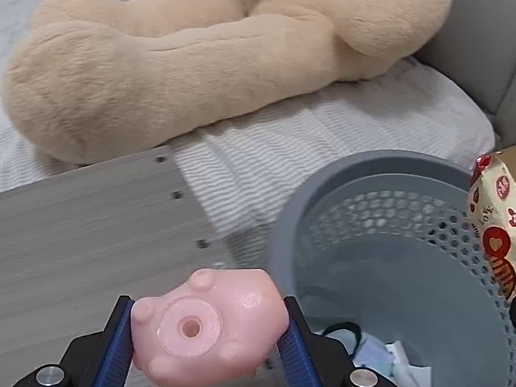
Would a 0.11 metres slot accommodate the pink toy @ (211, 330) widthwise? Yes
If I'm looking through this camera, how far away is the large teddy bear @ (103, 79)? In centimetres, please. About 35.3 centimetres
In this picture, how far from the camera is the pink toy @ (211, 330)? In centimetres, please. About 9.9 centimetres
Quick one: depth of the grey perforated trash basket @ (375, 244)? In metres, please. About 0.348 metres
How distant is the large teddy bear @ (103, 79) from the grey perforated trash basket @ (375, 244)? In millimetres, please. About 320 millimetres
